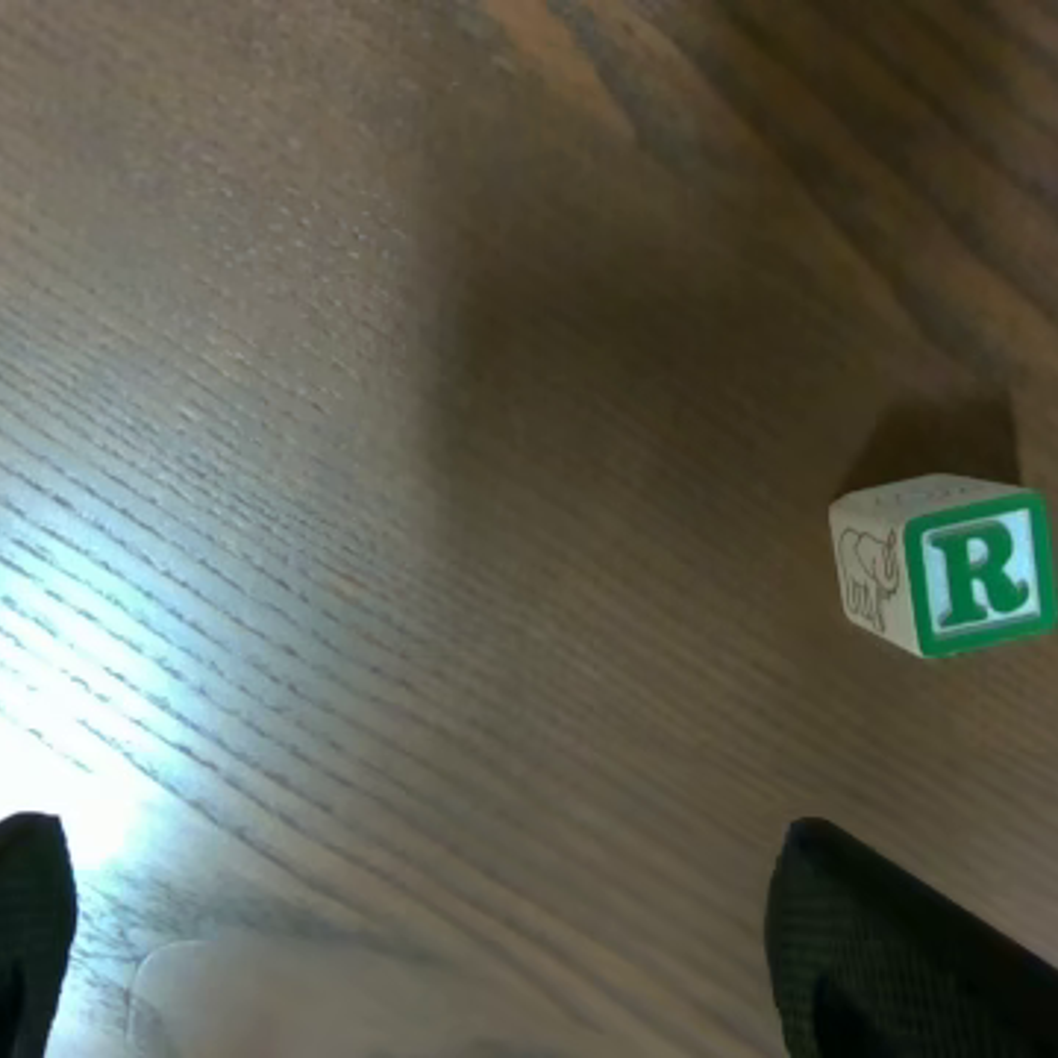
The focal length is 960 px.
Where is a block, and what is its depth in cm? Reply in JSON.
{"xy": [944, 539], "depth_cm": 18.6}
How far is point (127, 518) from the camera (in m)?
0.207
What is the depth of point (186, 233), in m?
0.198
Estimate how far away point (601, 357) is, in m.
0.206
